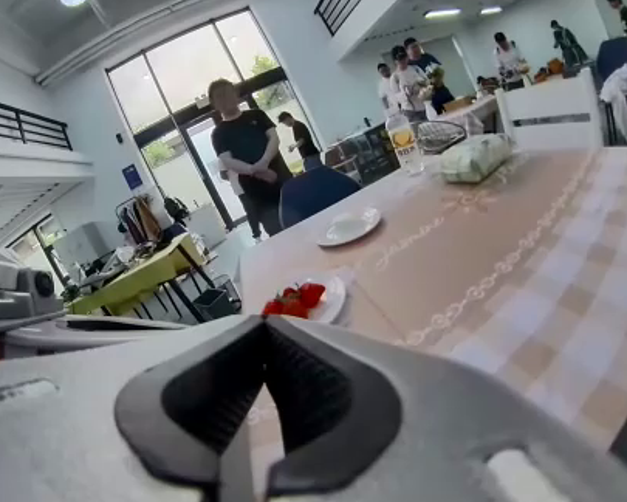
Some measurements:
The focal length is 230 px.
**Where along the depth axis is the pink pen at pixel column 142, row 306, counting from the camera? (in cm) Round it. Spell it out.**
can't see any pink pen

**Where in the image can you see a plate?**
column 330, row 302

